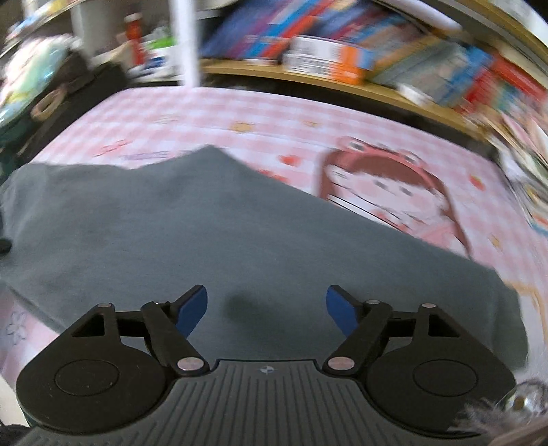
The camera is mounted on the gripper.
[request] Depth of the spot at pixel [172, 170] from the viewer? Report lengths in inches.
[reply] The depth is 10.1 inches.
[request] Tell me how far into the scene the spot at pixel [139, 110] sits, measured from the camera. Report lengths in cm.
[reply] 40.6 centimeters.
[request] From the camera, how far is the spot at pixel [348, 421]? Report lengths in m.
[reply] The camera is 0.038 meters from the spot at pixel [348, 421].
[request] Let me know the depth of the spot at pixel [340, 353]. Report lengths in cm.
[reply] 6.1 centimeters.
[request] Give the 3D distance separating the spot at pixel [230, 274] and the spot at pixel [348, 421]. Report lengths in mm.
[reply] ~167 millimeters
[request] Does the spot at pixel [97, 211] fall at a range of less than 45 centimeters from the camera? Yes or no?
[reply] yes
